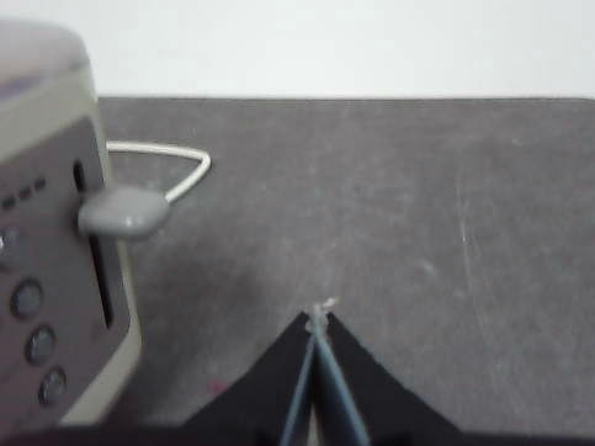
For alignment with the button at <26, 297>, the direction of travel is left.
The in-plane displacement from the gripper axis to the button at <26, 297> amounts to 10 centimeters left and 2 centimeters down.
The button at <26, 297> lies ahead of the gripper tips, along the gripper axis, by 5 centimeters.
